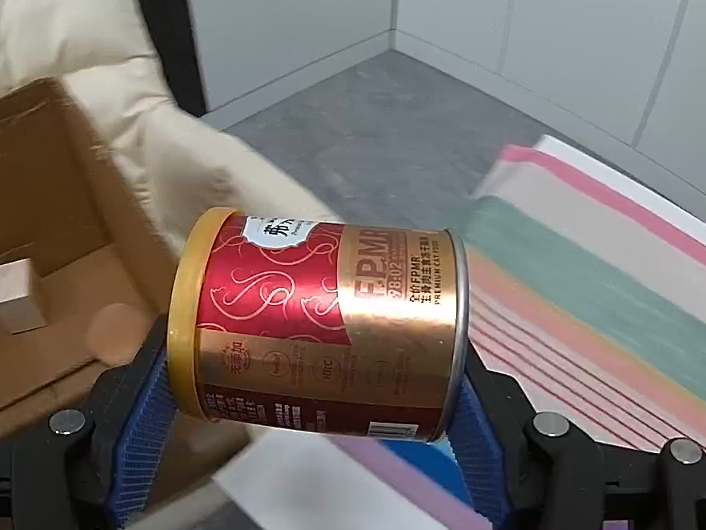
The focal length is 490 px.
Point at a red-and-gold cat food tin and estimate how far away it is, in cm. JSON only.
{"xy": [326, 327], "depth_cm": 9.6}
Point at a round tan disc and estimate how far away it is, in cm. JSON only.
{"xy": [114, 331], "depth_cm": 41.9}
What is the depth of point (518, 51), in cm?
129.7
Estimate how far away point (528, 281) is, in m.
0.42
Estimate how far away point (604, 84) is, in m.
1.12
